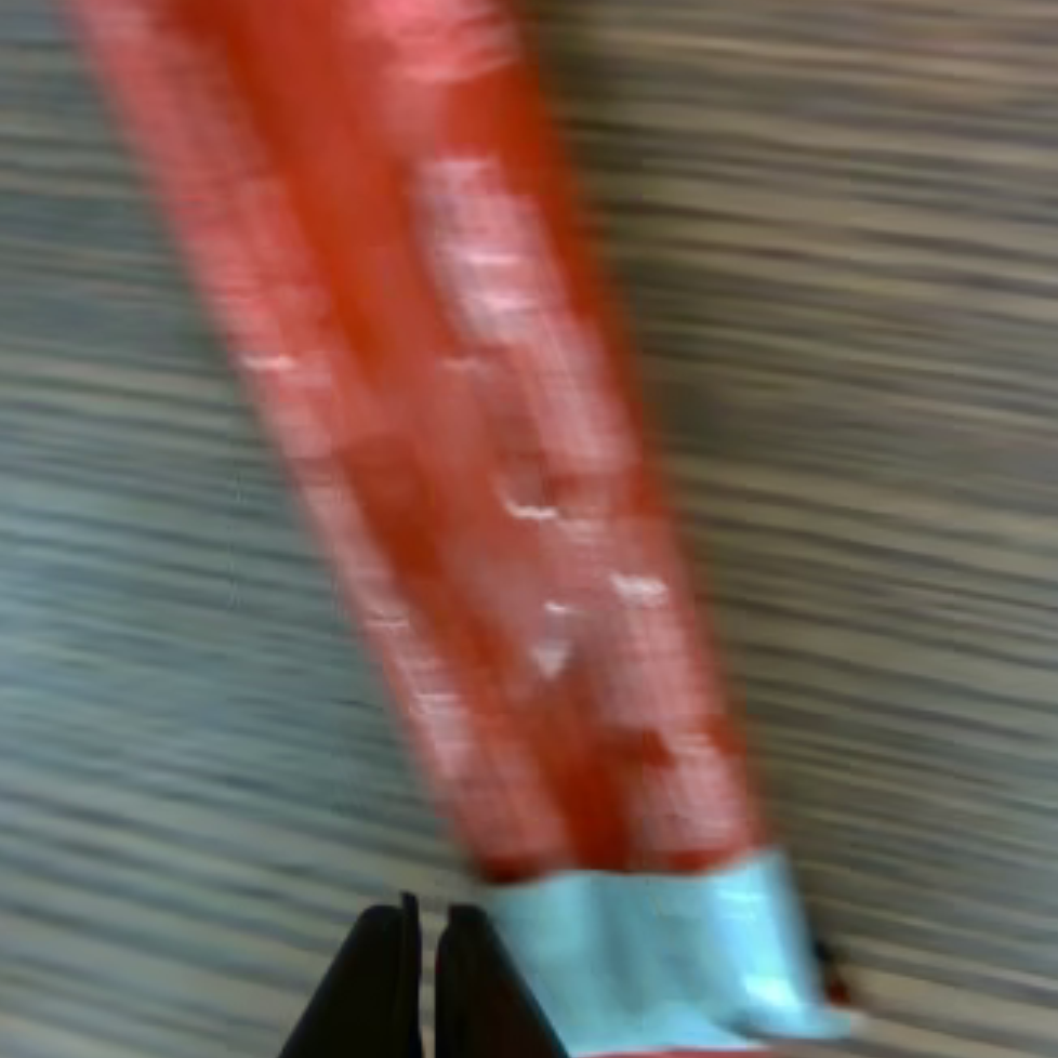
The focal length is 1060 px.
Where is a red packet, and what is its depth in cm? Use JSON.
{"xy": [468, 475], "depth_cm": 8.4}
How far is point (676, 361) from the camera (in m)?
0.081
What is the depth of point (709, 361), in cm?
8.1
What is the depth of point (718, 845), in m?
0.092
